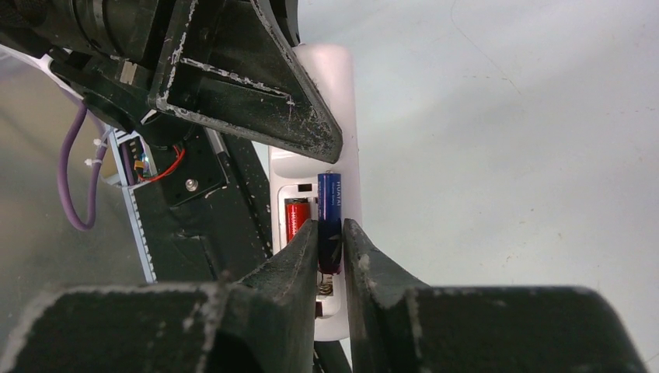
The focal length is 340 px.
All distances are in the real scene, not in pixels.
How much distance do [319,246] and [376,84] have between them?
322mm

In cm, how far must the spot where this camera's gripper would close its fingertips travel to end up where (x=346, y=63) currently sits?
7.7

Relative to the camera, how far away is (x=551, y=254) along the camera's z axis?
12.80 inches

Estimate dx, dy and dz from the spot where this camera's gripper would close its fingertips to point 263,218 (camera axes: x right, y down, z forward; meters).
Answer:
(-0.077, 0.017, 0.225)

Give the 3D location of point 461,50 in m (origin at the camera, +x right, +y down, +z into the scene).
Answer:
(0.163, -0.172, 0.417)

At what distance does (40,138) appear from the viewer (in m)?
0.438

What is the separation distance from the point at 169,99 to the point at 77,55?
0.211 meters

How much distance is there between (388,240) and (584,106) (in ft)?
0.893

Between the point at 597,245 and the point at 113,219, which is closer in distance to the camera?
the point at 597,245

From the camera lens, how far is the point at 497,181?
0.356m

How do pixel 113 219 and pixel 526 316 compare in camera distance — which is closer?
pixel 526 316

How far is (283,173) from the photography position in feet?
0.518

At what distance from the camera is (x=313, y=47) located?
155 millimetres

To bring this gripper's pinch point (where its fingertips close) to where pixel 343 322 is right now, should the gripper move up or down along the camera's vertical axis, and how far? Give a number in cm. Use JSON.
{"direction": "down", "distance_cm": 4.4}

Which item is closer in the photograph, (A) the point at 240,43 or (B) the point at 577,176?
(A) the point at 240,43

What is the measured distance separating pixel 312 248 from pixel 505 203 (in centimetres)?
30.1

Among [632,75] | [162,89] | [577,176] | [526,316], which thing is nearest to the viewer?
[526,316]

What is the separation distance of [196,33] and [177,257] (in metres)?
0.279

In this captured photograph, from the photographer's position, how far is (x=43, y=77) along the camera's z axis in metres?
0.474

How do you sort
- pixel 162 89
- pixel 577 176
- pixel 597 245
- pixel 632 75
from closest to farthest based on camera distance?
pixel 162 89, pixel 597 245, pixel 577 176, pixel 632 75

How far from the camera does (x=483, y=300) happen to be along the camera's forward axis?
0.034 meters

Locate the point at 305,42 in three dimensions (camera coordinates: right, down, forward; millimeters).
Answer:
(-37, -195, 448)

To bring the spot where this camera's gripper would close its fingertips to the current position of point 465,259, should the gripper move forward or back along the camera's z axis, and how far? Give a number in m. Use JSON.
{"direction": "forward", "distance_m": 0.182}

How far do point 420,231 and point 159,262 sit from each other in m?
0.282

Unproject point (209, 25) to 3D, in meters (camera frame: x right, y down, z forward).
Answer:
(-0.056, -0.074, 0.152)

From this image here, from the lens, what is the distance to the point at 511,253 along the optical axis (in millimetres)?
329

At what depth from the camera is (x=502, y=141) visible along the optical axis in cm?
37.1
